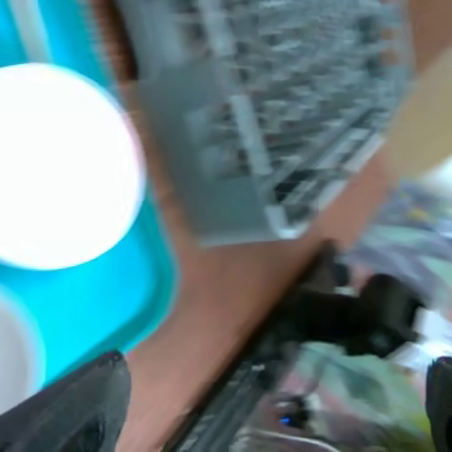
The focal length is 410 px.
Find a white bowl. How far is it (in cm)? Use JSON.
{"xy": [37, 161], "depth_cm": 27.0}
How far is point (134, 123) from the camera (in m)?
0.353
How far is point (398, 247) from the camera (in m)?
1.095
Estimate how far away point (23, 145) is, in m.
0.261
